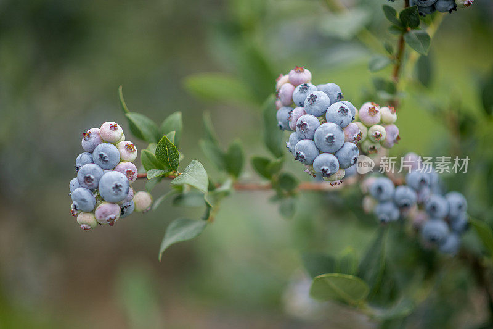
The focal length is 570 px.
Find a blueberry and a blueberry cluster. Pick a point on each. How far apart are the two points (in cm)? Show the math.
Blueberry: at (114, 187), depth ≈ 24.9 cm
Blueberry cluster: at (318, 124), depth ≈ 25.0 cm
Offset across the image ≈ 9.3 cm
Depth offset = 25.0 - 24.9 = 0.1 cm
Total distance = √(offset across the image² + depth offset²) = √(9.3² + 0.1²) = 9.3 cm
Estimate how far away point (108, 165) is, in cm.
25.4
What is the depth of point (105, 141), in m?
0.26
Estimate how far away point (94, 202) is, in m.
0.25
